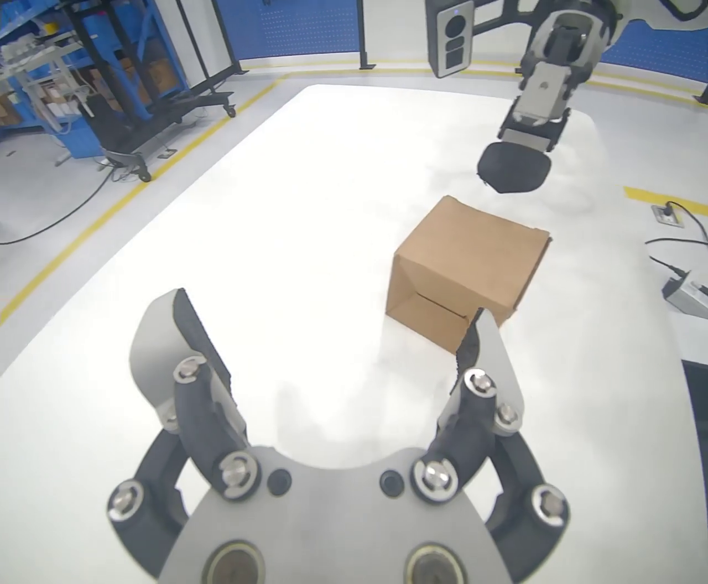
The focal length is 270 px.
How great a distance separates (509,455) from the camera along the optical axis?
72 millimetres

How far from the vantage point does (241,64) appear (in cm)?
292.5

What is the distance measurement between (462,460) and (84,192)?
2.595 m

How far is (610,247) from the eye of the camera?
0.274 meters

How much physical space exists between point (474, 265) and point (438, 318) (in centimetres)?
5.5

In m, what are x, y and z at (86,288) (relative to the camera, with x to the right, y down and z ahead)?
(-0.293, -0.010, 0.293)

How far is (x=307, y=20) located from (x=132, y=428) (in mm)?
3484

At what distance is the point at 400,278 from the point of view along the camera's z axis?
7.94 inches

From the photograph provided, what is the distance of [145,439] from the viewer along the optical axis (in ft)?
0.636

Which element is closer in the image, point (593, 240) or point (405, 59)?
point (593, 240)

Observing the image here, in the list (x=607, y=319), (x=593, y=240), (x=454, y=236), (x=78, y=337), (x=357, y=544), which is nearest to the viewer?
(x=357, y=544)

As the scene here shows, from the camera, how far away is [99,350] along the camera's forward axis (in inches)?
9.58

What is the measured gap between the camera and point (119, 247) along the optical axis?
132.1 cm

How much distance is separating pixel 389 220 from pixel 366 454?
0.822 ft

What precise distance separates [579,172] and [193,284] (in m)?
0.532

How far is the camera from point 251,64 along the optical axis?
289.1cm

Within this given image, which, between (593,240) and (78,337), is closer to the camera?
(78,337)

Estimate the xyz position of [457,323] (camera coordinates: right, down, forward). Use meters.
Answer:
(0.092, 0.021, 0.203)

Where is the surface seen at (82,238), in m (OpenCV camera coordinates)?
(-1.453, -0.333, 1.422)

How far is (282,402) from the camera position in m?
0.204

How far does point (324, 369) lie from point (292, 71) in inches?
142.90

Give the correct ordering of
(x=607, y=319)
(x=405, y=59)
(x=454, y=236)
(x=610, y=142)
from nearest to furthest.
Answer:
(x=454, y=236), (x=607, y=319), (x=610, y=142), (x=405, y=59)

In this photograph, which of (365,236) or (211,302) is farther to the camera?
(365,236)
